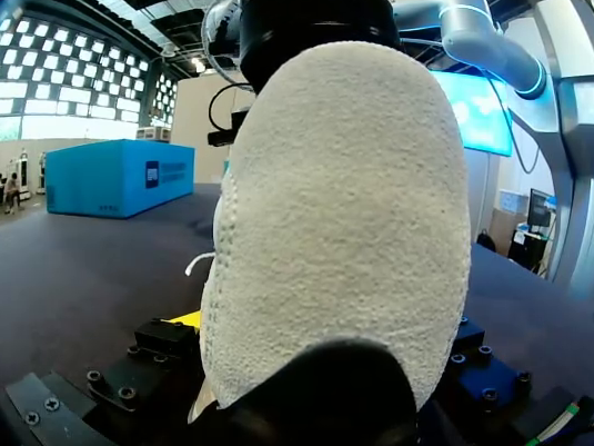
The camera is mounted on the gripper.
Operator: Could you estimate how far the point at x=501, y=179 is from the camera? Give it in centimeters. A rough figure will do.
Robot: ~203 centimeters
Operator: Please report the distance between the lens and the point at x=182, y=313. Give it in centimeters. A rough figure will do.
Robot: ~14 centimeters
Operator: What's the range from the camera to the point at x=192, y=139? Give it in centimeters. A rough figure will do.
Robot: ~236 centimeters
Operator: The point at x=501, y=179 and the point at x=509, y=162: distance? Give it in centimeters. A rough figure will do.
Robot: ~25 centimeters
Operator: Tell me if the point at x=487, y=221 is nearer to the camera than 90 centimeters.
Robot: nope
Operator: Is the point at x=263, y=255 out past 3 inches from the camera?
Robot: nope
